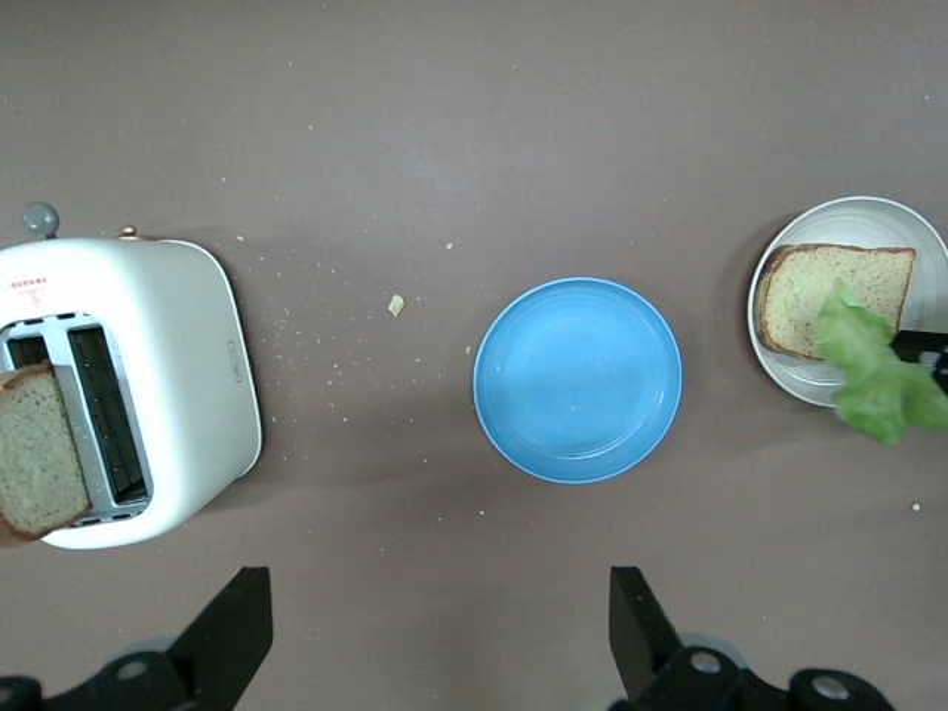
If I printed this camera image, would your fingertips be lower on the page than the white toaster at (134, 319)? yes
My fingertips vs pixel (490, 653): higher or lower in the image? higher
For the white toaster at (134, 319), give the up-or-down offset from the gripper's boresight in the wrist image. up by 7.1 centimeters
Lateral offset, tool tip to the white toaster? left by 22.7 centimeters
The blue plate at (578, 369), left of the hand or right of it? right
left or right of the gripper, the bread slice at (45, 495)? left
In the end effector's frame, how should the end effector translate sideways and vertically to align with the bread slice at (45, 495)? left by 27.4 centimeters, down by 4.3 centimeters
